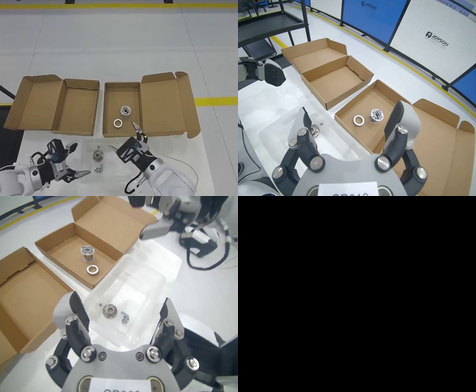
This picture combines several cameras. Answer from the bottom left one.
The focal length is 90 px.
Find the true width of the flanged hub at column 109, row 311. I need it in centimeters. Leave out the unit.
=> 5.6
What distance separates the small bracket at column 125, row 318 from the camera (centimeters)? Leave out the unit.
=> 34.8
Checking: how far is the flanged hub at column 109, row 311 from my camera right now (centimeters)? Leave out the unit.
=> 34.5
